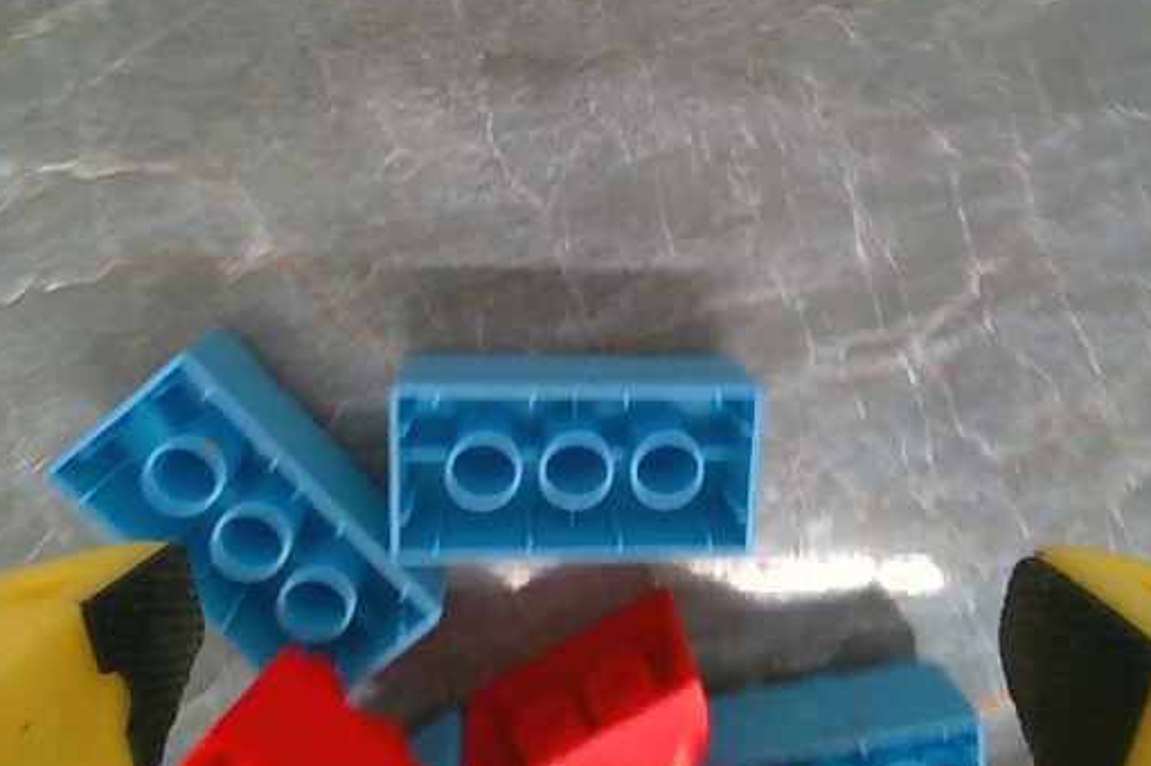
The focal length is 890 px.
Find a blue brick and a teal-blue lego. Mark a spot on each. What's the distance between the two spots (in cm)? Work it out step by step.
Blue brick: at (212, 465), depth ≈ 14.7 cm
Teal-blue lego: at (888, 731), depth ≈ 16.8 cm
Offset across the image ≈ 13.2 cm
Depth offset = 16.8 - 14.7 = 2.1 cm
Distance = √(offset across the image² + depth offset²) = √(13.2² + 2.1²) = 13.4 cm
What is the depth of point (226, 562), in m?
0.149
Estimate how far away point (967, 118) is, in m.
0.172
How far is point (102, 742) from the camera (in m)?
0.077
